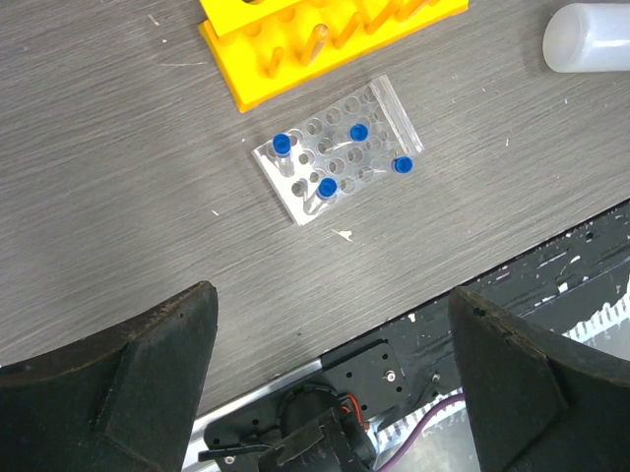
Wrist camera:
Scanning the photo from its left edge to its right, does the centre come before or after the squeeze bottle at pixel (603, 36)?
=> before
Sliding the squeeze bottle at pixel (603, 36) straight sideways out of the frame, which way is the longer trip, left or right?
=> left
